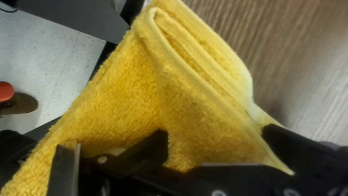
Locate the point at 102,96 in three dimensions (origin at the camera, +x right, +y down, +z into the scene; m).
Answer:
(-0.044, -0.001, 0.121)

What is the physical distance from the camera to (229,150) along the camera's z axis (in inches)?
5.12

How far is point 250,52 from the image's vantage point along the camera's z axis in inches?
5.23

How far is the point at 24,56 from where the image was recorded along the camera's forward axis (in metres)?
0.78

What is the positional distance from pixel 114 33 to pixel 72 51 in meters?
0.33

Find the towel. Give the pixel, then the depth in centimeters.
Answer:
(127,100), 12.4 centimeters

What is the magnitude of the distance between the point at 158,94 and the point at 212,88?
0.112 feet

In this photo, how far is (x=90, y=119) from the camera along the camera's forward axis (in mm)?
120

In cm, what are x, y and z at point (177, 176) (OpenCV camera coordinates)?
(0.1, 3.1, 8.0)

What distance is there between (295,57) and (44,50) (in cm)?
88.3

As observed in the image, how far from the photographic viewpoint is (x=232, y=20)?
0.13 meters

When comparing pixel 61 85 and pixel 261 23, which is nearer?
pixel 261 23

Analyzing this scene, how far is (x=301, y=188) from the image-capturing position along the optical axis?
71 mm

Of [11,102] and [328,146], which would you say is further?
[11,102]

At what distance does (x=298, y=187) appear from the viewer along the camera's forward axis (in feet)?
0.23

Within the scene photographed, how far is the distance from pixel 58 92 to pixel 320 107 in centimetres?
88.1

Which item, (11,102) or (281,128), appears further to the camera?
(11,102)

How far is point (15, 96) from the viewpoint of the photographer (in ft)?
2.50
